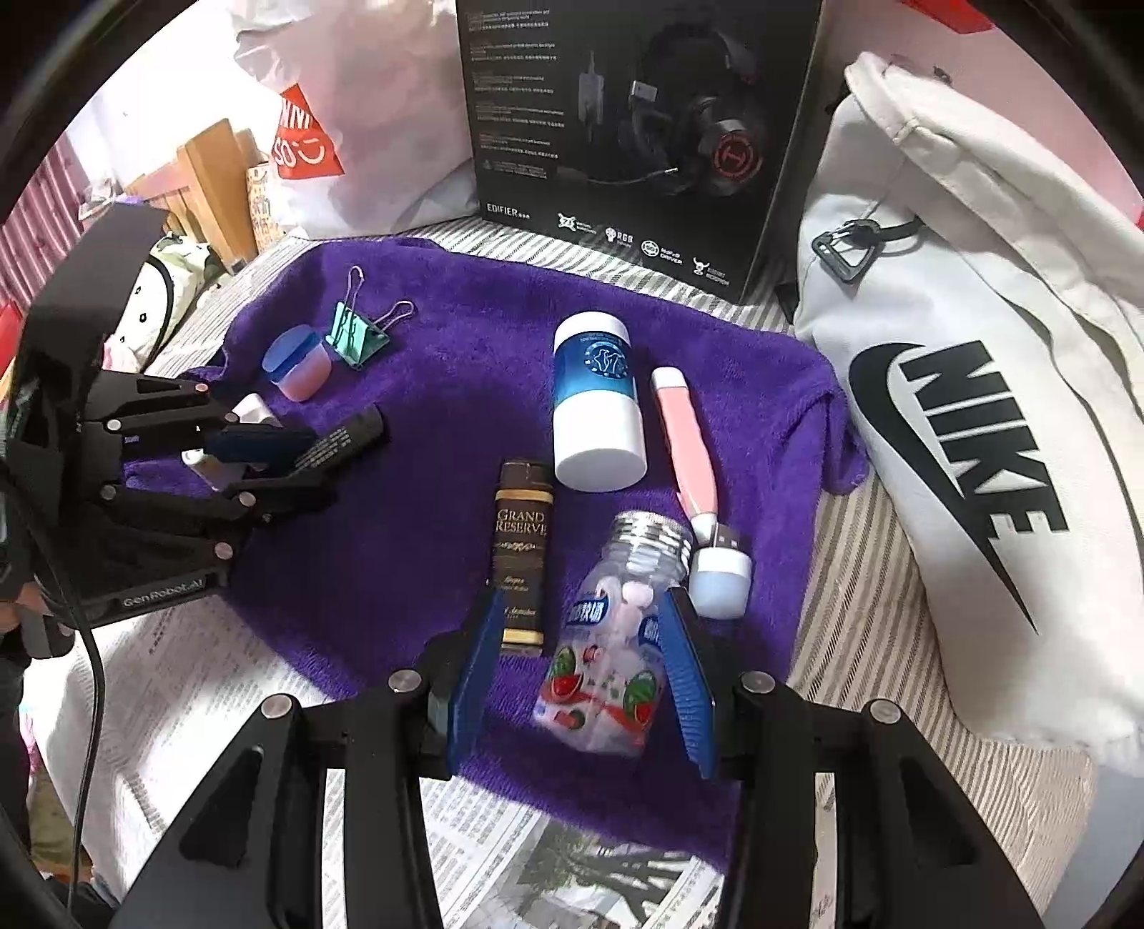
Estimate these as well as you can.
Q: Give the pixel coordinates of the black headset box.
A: (x=644, y=122)
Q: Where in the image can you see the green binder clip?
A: (x=354, y=336)
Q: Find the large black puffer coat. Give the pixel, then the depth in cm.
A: I'd need a view that shows the large black puffer coat, and this one doesn't.
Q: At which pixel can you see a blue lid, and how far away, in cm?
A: (x=292, y=356), 18.6 centimeters
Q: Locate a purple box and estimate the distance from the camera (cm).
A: I can't find the purple box in this picture.
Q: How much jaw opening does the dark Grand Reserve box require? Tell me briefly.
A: roughly 2.1 centimeters
